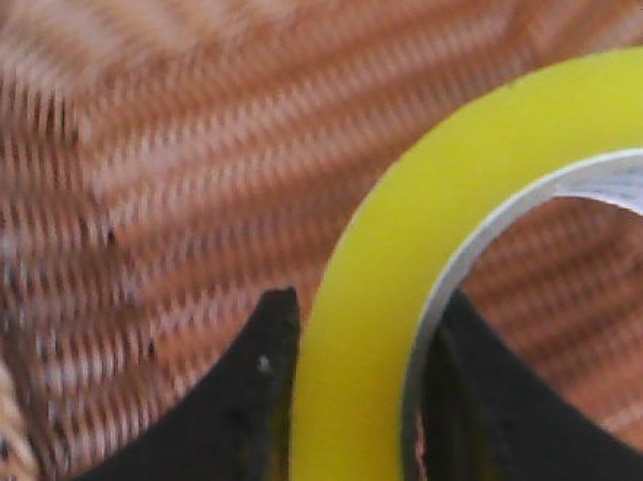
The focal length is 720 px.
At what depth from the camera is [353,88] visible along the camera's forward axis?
0.861 ft

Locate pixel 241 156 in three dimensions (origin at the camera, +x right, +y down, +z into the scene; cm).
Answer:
(-2.9, -3.1, 26.1)

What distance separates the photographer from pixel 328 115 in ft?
0.858

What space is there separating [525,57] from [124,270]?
16.4 cm

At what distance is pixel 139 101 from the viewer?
0.872 ft

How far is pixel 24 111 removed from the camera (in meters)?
0.248

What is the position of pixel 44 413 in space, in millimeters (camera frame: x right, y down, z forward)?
(-76, 47, 210)

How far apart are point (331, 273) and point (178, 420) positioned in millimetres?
31

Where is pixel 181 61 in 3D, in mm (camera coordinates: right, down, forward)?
(-52, -66, 265)

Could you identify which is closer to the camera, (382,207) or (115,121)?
(382,207)

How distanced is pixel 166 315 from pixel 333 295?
167 millimetres

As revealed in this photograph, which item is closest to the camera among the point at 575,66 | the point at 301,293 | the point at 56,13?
the point at 575,66

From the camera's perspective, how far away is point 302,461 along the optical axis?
6.7 centimetres

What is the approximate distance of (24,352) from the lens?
211 mm

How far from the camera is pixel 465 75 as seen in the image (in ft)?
0.853

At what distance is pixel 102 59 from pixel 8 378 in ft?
0.365

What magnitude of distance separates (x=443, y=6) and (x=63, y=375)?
18.2 cm

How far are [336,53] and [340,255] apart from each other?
180 mm

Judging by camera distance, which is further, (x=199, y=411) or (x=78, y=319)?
(x=78, y=319)

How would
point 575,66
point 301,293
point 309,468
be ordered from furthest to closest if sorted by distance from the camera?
point 301,293 → point 575,66 → point 309,468

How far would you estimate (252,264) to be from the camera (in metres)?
0.256

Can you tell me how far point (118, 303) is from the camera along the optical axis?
0.825 feet

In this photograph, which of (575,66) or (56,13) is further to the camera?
(56,13)
